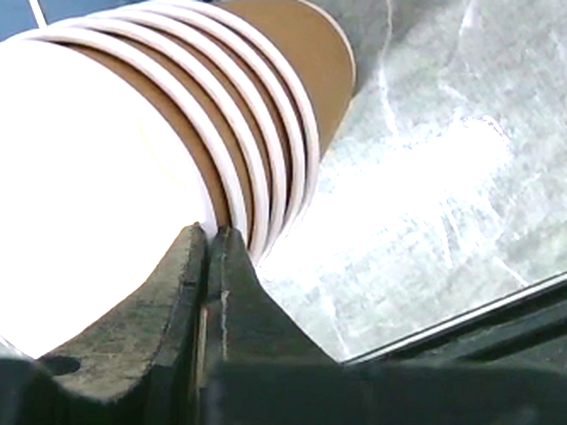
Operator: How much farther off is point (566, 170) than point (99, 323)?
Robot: 17.9 cm
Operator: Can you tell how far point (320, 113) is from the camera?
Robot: 21.4 cm
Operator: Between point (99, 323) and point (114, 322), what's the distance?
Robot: 0.2 cm
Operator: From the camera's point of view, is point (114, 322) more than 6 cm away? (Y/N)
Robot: Y
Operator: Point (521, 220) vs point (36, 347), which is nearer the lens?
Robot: point (36, 347)
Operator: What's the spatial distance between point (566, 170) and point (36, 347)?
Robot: 20.6 cm
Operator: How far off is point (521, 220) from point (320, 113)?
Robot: 11.8 cm
